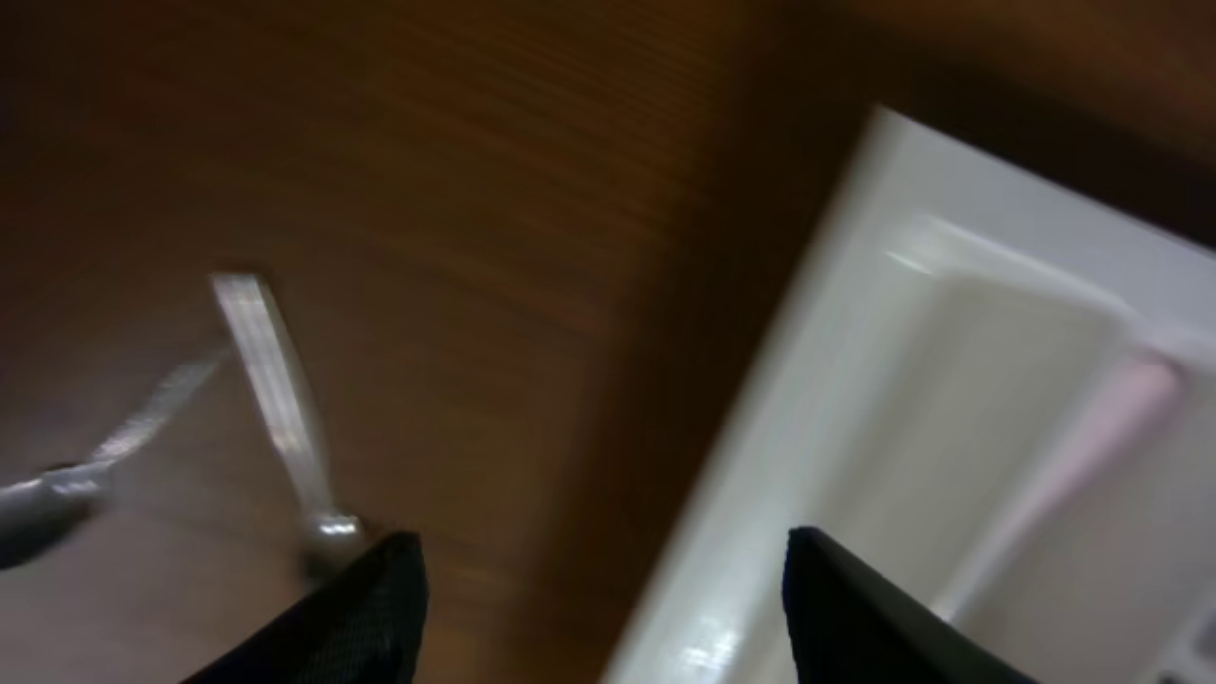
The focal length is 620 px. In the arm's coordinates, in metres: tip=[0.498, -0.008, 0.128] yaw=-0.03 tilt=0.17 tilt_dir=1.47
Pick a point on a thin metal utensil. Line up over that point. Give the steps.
Thin metal utensil: pixel (57, 500)
Spot straight below the gripper: (604, 329)
Error right in the image ~ -0.219 m
Error up in the image ~ -0.075 m
Image right, in the arm's axes = (cos(yaw), sin(yaw)) = (cos(-0.03), sin(-0.03)) = (1.000, -0.030)
Image up, in the arm's axes = (-sin(yaw), cos(yaw)) = (0.030, 1.000)
Move = error right * image right + error up * image up = -0.219 * (1.000, -0.030) + (-0.075) * (0.030, 1.000) = (-0.221, -0.068) m
Target = tip + move = (0.498, -0.008) + (-0.221, -0.068) = (0.277, -0.076) m
Length of the move = sqrt((-0.221)**2 + (-0.068)**2) = 0.231 m
Lined up before the move (within 0.02 m)? 0.231 >= 0.02, so no
